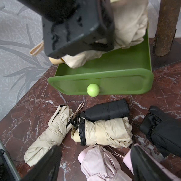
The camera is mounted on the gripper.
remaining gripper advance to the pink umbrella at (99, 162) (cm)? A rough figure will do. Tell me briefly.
Estimated 7 centimeters.

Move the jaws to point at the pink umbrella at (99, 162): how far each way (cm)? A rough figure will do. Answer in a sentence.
Slide 1 centimeter right and 14 centimeters down.

